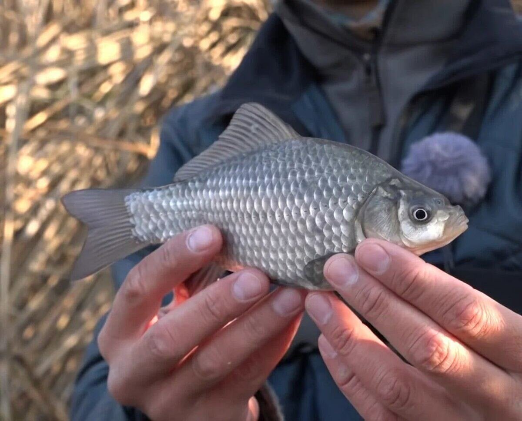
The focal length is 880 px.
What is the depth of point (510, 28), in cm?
57.3
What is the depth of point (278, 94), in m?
0.607
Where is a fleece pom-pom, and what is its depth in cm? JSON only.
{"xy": [450, 167], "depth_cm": 54.5}
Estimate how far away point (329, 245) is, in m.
0.411
